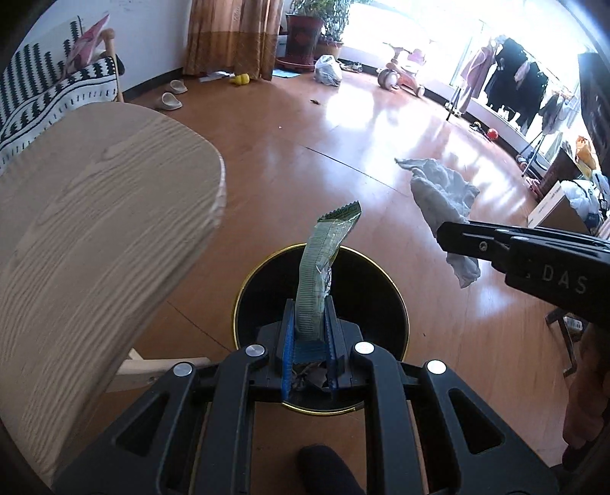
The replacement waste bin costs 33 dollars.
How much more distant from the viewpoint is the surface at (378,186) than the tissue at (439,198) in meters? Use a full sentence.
The additional distance from the camera to the surface at (378,186), beyond the tissue at (439,198), is 0.747 metres.
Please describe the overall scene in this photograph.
The photograph shows a bright indoor room with a glossy reddish-brown floor, seen from behind a black gripper holding a crumpled wrapper above a round bin. A wooden table stands on the left, and a second gripper on the right holds a white, crumpled tissue-like item. In the background there are a curtain, potted plants, a child's ride-on toy and clothes hanging on a rack near a bright window.
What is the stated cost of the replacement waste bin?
33 dollars
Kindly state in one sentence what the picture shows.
The picture shows a black gripper holding a crumpled wrapper over a round bin in a sunlit room, with a second gripper holding a white, crumpled item nearby.
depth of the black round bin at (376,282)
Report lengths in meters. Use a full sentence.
Relative to the camera, the black round bin at (376,282) sits at a depth of 0.359 metres.
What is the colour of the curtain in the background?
Brown
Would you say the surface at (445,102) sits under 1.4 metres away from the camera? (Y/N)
N
